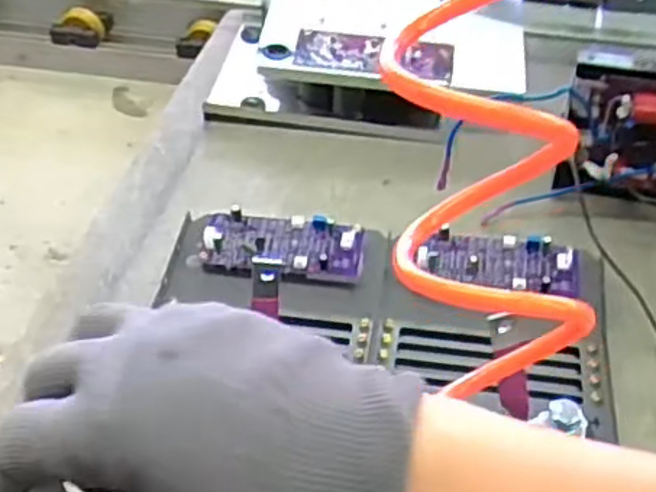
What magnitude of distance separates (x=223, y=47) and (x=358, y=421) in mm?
654

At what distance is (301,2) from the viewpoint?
76.7 cm

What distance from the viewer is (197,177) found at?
702mm

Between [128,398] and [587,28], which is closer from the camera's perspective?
[128,398]

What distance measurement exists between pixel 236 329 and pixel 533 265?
0.355 metres

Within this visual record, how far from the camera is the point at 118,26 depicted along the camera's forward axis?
3.162 feet

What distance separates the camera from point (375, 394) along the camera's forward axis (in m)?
0.242

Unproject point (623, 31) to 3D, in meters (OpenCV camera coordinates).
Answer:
(0.312, -0.227, 0.891)

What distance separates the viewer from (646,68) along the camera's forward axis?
1.962 feet

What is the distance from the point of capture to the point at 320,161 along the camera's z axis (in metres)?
0.720

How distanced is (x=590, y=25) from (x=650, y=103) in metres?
0.335

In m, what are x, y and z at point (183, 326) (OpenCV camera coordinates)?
(-0.045, 0.025, 0.262)

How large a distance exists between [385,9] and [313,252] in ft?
0.975

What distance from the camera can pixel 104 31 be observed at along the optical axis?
3.108 feet

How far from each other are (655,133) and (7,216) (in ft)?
1.862

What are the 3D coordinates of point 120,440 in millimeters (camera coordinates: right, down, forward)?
(-57, 54, 232)

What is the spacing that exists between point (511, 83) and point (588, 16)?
0.890 ft

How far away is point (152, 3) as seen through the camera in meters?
0.975

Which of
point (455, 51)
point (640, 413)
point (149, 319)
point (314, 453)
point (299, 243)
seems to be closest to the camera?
point (314, 453)

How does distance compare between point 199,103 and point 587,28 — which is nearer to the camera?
point 199,103

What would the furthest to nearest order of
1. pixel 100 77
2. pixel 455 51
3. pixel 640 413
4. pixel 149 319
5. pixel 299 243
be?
pixel 100 77, pixel 455 51, pixel 299 243, pixel 640 413, pixel 149 319

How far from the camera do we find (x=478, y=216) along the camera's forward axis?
2.158 feet

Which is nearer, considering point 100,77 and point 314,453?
point 314,453
